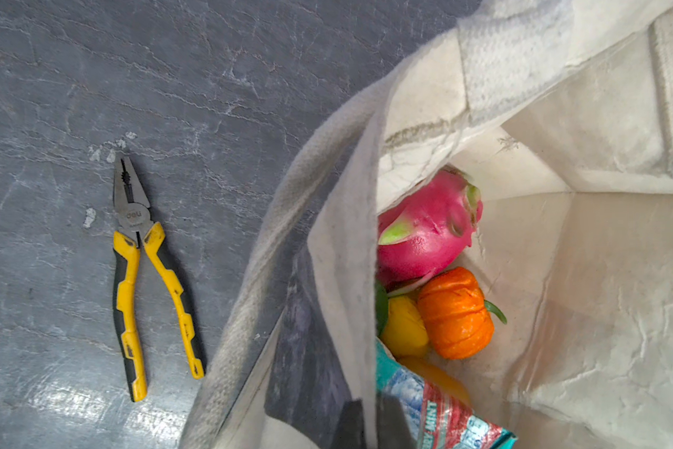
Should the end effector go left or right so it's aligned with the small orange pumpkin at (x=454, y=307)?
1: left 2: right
2: right
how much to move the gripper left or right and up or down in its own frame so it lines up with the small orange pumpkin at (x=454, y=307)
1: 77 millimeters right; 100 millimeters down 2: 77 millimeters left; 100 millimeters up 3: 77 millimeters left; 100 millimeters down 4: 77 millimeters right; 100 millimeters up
1: 77 millimeters right; 100 millimeters down
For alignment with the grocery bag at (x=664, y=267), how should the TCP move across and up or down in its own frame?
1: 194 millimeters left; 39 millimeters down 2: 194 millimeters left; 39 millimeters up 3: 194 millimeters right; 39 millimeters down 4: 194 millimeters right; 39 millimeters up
3: 194 millimeters right; 39 millimeters down
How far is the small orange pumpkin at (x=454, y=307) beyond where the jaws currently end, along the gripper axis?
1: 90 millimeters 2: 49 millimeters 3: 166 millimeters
3: 166 millimeters
